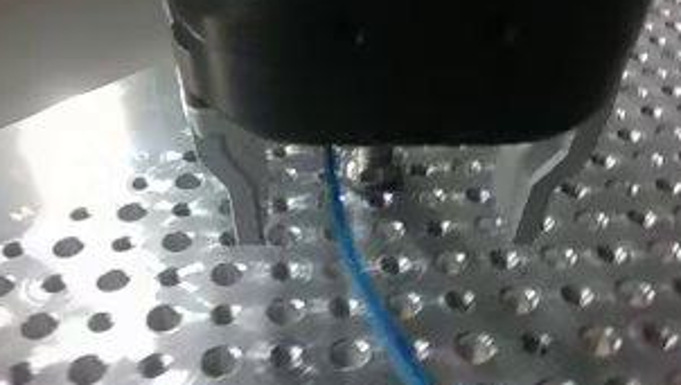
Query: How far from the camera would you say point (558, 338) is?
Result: Roughly 157 mm
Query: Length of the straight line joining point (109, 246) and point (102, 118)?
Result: Roughly 71 mm
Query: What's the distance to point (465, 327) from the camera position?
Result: Roughly 160 mm
